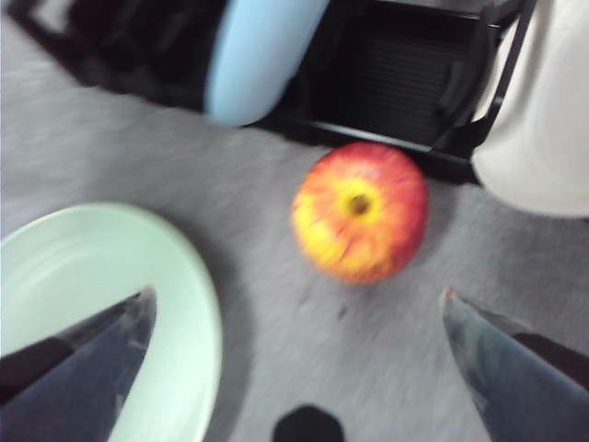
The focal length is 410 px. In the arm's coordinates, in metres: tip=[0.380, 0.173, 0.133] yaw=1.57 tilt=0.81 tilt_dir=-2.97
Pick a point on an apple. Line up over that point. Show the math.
Apple: pixel (359, 214)
Spot straight below the gripper: (336, 347)
Offset right in the image: about 0.019 m
Offset up in the image: about 0.053 m
Image right, in the arm's axes = (cos(yaw), sin(yaw)) = (cos(1.57), sin(1.57)) = (0.001, 1.000)
Image up, in the arm's axes = (-sin(yaw), cos(yaw)) = (-1.000, 0.001)
Move = offset right * image right + offset up * image up = 0.019 * (0.001, 1.000) + 0.053 * (-1.000, 0.001) = (-0.053, 0.019) m
New position = tip + move = (0.380, 0.173) + (-0.053, 0.019) = (0.327, 0.192) m
Length of the move = sqrt((-0.053)^2 + 0.019^2) = 0.056 m
Lined up already (within 0.02 m)? 0.056 >= 0.02, so no
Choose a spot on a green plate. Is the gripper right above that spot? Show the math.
Green plate: pixel (85, 257)
Spot straight below the gripper: (336, 347)
Offset right in the image: about -0.175 m
Offset up in the image: about 0.065 m
Image right, in the arm's axes = (cos(yaw), sin(yaw)) = (cos(1.57), sin(1.57)) = (0.001, 1.000)
Image up, in the arm's axes = (-sin(yaw), cos(yaw)) = (-1.000, 0.001)
Move = offset right * image right + offset up * image up = -0.175 * (0.001, 1.000) + 0.065 * (-1.000, 0.001) = (-0.065, -0.175) m
New position = tip + move = (0.380, 0.173) + (-0.065, -0.175) = (0.315, -0.002) m
Length of the move = sqrt((-0.065)^2 + (-0.175)^2) = 0.187 m
Lined up (within 0.02 m)? 0.187 >= 0.02, so no
